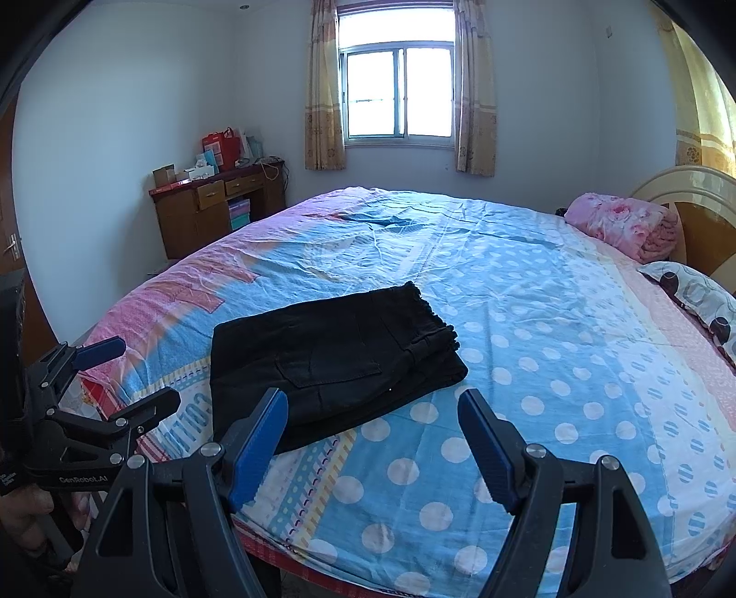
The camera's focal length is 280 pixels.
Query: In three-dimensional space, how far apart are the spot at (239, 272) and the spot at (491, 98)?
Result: roughly 2.179 m
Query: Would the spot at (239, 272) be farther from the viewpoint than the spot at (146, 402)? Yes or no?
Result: yes
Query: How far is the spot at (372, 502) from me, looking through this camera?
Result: roughly 0.228 m
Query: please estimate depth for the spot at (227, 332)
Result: roughly 0.363 m
